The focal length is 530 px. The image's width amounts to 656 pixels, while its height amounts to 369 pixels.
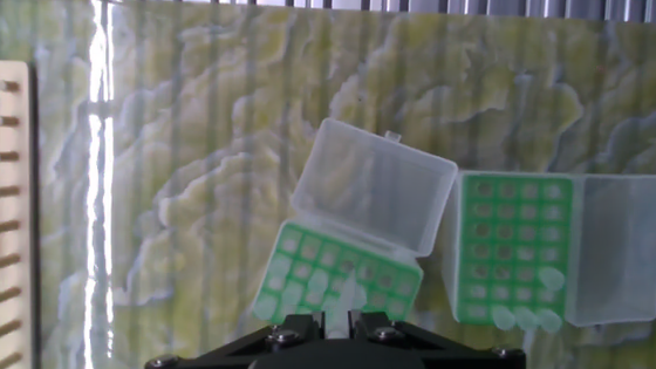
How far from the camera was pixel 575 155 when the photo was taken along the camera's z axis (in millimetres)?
540

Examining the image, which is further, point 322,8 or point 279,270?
point 322,8

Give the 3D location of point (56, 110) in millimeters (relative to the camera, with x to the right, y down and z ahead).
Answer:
(-296, -81, 591)

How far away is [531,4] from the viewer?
0.533 metres

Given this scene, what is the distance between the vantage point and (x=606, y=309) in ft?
1.592

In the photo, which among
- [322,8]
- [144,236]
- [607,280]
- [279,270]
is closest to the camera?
[279,270]

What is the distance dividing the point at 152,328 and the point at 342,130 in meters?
0.307

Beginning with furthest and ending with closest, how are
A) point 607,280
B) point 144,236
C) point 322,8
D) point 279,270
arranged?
point 144,236, point 322,8, point 607,280, point 279,270

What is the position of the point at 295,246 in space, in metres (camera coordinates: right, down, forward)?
(-0.027, 0.051, 0.441)

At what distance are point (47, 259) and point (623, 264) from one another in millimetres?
604

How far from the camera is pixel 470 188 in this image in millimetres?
424

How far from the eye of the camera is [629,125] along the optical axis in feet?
1.746

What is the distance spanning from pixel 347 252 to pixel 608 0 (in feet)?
1.217

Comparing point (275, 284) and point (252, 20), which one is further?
point (252, 20)

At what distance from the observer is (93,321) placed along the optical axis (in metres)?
0.611

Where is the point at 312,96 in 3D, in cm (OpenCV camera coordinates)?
(-1.7, -9.3, 56.1)

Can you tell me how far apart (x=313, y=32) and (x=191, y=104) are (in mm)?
152

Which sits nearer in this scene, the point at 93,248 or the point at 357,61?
the point at 357,61

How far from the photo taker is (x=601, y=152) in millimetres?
537

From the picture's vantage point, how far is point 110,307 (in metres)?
0.607

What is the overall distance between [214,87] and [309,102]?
4.08 inches

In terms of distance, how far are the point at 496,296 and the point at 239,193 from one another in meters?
0.289

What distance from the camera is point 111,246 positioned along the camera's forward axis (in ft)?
1.968
